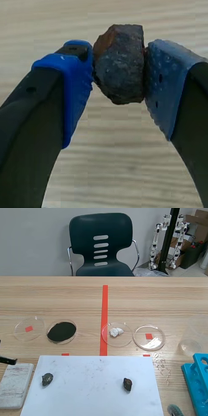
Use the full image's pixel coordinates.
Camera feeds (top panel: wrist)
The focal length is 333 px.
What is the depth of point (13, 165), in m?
0.08
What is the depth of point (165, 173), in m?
0.17
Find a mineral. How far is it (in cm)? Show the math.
Location: (119, 62)
Edges: (118, 24), (118, 104)
Size in pixels = 104 − 24 = 80 px
Physical size ≈ 3.4 cm
Depth = focal length × physical size ÷ size in pixels = 333 × 3.4 ÷ 80 = 14.2 cm
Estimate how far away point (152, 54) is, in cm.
13.2
